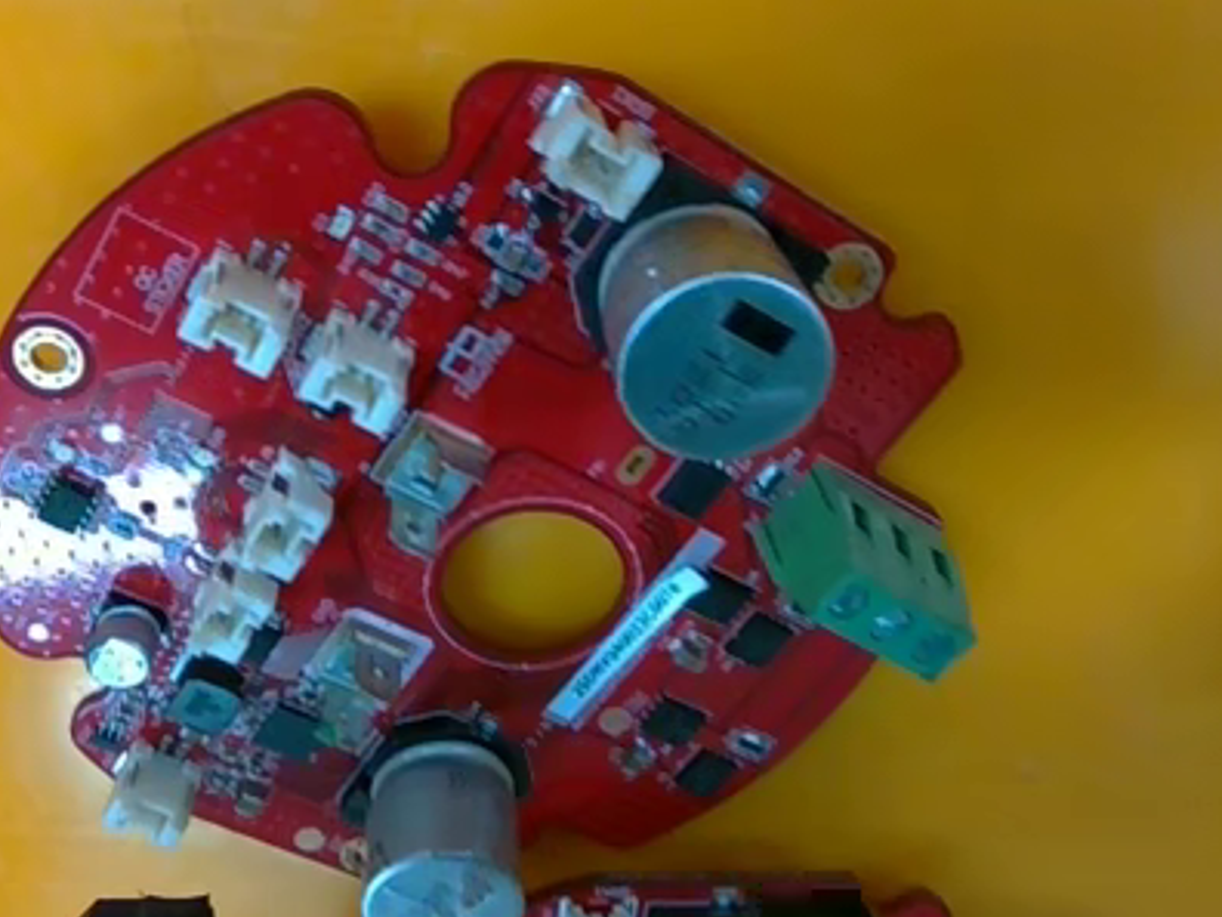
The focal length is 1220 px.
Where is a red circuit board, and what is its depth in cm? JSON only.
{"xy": [168, 455], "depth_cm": 10.9}
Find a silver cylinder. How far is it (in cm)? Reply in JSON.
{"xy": [702, 331], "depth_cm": 8.8}
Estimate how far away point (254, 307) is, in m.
0.096
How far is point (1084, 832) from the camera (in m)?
0.134
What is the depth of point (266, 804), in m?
0.131
